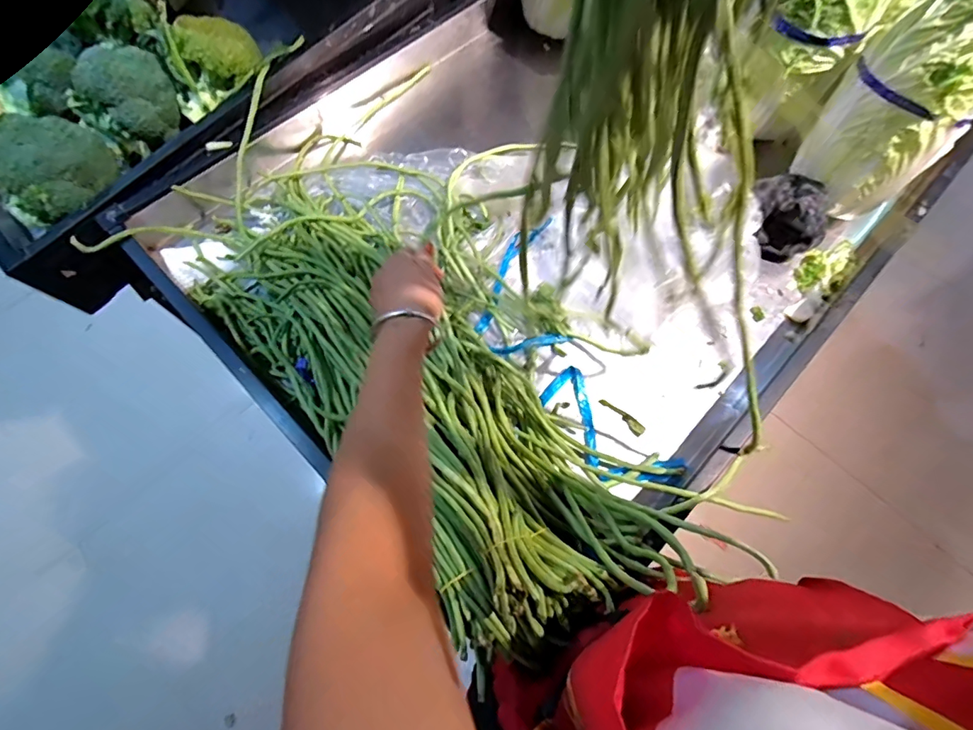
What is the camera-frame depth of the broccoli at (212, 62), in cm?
68.7
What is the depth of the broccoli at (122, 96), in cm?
67.8
